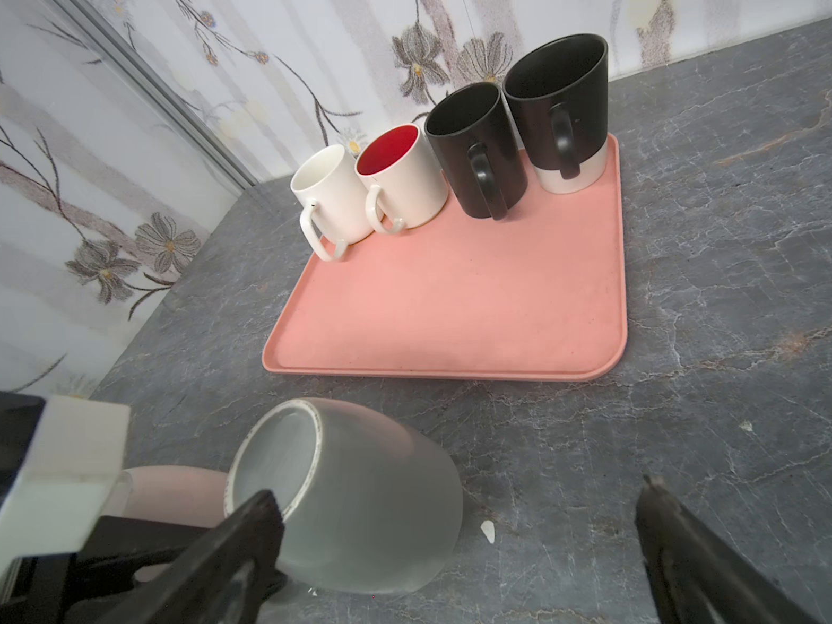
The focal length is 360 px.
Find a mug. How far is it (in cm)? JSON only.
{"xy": [562, 71], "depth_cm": 33.2}
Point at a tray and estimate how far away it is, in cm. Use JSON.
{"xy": [466, 297], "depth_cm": 34.3}
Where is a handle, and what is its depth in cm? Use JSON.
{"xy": [477, 151], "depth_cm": 32.4}
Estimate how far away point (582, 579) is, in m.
0.20
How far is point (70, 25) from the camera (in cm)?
57.9
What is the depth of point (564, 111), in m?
0.28
